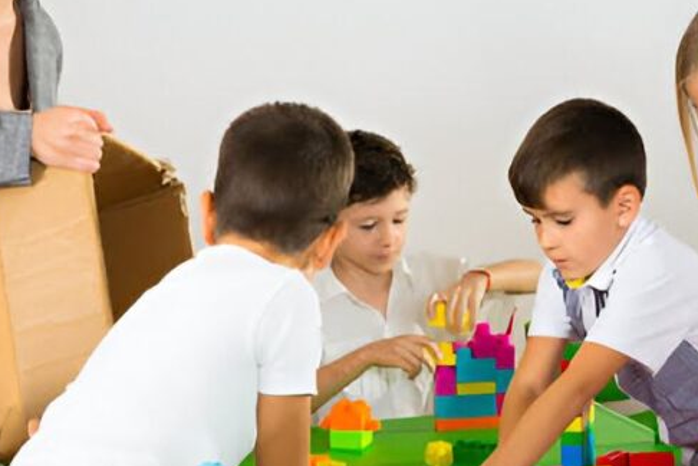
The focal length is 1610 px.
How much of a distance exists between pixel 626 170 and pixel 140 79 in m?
1.74

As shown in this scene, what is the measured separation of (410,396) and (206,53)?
115 cm

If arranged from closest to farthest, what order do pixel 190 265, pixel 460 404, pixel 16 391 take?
pixel 190 265
pixel 16 391
pixel 460 404

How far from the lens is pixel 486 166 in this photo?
12.4 ft

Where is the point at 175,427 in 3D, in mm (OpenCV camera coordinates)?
(-161, 181, 1508)

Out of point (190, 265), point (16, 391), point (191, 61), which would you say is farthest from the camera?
point (191, 61)

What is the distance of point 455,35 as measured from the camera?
3747mm

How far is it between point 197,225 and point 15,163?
69.5 inches

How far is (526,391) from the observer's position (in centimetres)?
220

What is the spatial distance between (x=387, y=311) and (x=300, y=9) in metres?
1.07

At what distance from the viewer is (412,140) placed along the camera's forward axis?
3.76 metres

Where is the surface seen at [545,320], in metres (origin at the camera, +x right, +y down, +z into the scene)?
(0.27, 0.12, 2.24)

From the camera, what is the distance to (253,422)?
1573mm

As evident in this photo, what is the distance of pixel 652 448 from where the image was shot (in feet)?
7.61

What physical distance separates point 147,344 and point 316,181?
0.25 m

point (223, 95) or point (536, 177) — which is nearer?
point (536, 177)

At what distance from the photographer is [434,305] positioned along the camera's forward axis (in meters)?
2.79

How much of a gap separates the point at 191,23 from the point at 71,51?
0.27m

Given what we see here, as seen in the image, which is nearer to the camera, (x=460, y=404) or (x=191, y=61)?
(x=460, y=404)

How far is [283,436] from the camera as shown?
5.16 ft

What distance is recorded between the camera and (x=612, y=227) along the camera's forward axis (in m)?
2.13

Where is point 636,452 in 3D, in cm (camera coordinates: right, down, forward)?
(41, 31, 226)

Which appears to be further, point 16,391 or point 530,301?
point 530,301
